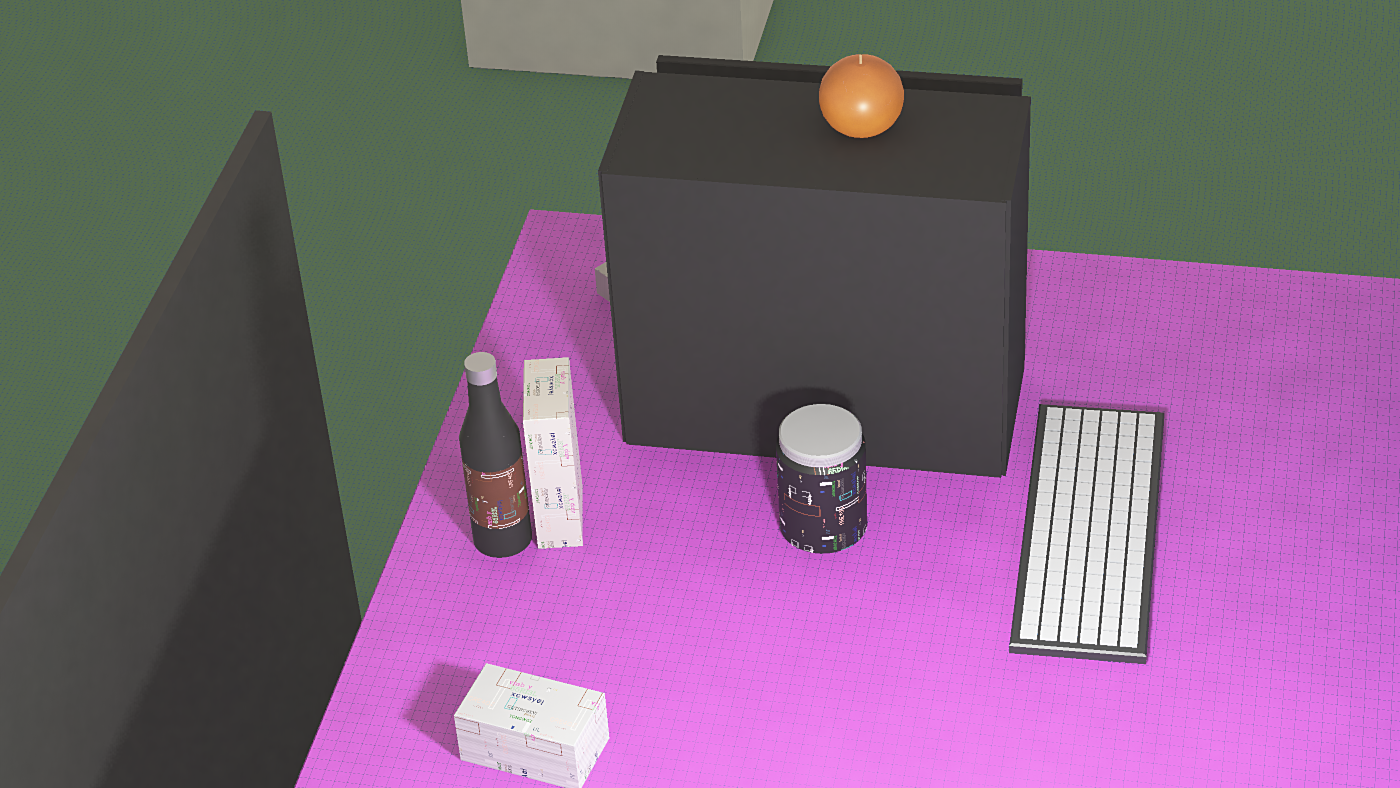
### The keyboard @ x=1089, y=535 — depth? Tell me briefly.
The z-distance from the camera to the keyboard @ x=1089, y=535 is 2.93 m.

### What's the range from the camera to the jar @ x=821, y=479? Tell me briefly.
The jar @ x=821, y=479 lies at roughly 2.87 m from the camera.

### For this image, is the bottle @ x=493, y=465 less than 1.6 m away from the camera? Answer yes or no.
No

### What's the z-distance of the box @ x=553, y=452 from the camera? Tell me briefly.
Looking through the camera, the box @ x=553, y=452 is about 2.89 m away.

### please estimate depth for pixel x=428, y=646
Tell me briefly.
From where the picture was taken, pixel x=428, y=646 is about 2.88 m away.

